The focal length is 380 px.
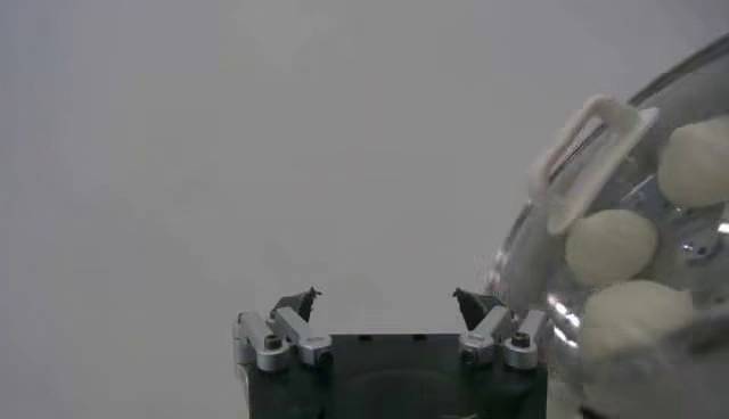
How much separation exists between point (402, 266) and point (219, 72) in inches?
15.19

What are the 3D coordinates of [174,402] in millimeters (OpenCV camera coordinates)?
(-261, 256, 511)

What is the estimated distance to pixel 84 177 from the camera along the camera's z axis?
50.4cm

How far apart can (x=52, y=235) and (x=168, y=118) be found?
21.6cm

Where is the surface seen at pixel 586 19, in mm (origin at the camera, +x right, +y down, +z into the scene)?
(363, -320, 610)

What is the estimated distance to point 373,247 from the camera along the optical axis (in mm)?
558

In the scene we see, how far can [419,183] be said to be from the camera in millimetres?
570

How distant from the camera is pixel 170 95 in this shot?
0.523 m

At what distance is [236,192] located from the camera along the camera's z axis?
53.4cm

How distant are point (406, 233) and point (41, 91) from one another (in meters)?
0.520

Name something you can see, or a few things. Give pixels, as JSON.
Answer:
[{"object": "lid handle", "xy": [587, 154]}]

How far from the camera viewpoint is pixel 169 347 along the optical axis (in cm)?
51.3

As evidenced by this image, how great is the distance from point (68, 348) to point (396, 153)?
0.525 m

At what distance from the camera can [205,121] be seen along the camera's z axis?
1.740 feet

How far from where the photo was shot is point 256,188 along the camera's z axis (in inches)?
21.17
